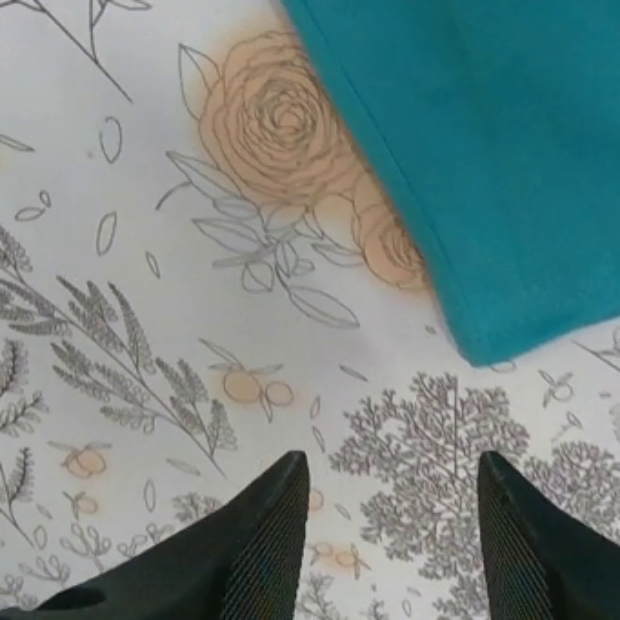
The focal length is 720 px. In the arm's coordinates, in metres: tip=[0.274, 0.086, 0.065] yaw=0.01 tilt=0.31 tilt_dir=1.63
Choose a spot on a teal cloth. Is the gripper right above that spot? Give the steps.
Teal cloth: pixel (608, 122)
Where the gripper would land: (396, 337)
Gap right in the image ≈ 0.048 m
Gap up in the image ≈ 0.060 m
Image right, in the arm's axes = (cos(yaw), sin(yaw)) = (cos(0.01), sin(0.01)) = (1.000, 0.010)
Image up, in the arm's axes = (-sin(yaw), cos(yaw)) = (-0.010, 1.000)
Move = gap right × image right + gap up × image up = 0.048 × (1.000, 0.010) + 0.060 × (-0.010, 1.000) = (0.047, 0.060) m
New position = tip + move = (0.274, 0.086) + (0.047, 0.060) = (0.321, 0.146) m
Length of the move = √(0.047² + 0.060²) = 0.076 m
Lined up (within 0.02 m)? 0.076 ≥ 0.02, so no
